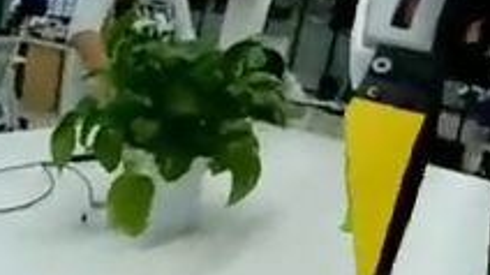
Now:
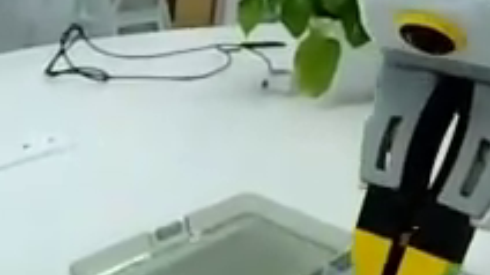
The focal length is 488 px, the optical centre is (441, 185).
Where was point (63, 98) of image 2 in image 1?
out of view
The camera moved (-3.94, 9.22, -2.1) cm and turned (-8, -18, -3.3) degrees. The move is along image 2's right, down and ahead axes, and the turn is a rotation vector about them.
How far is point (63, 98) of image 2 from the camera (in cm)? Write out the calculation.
In image 1: out of view, so can't triangulate
Estimated depth ≈ 53.2 cm
